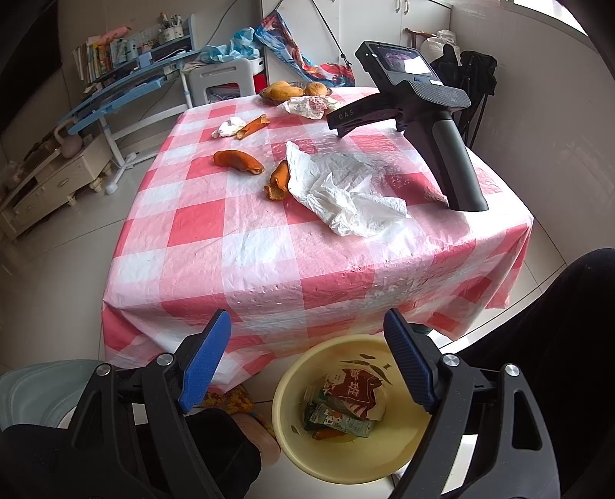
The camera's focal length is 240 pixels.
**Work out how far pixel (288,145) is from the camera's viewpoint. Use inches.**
approximately 9.3 in

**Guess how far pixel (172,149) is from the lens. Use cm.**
approximately 31.3 cm

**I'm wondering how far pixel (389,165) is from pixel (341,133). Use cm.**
approximately 8.9 cm

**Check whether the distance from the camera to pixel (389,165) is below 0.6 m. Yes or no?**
yes

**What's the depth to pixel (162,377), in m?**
approximately 0.061 m

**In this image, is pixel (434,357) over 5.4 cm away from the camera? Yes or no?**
yes

